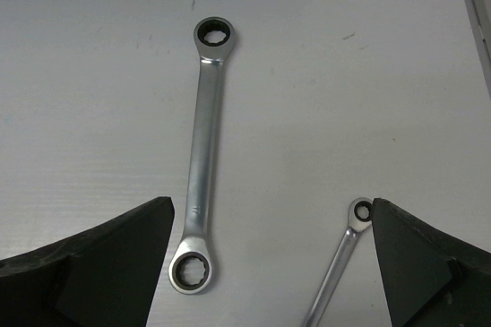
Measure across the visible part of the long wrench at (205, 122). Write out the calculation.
Actual size ≈ 23.1 cm
Edges: (188, 294), (217, 17)
Apparent size = √((217 - 188)² + (294 - 17)²) = 279 px
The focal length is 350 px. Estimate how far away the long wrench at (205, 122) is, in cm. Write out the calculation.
Distance from the camera = focal length × actual size / apparent size = 350 × 23.1 / 279 = 29.0 cm
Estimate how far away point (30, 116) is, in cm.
28.3
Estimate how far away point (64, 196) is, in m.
0.27
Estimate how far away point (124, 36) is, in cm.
31.1
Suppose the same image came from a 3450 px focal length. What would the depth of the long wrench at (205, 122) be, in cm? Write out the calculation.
Distance from the camera = focal length × actual size / apparent size = 3450 × 23.1 / 279 = 285.6 cm
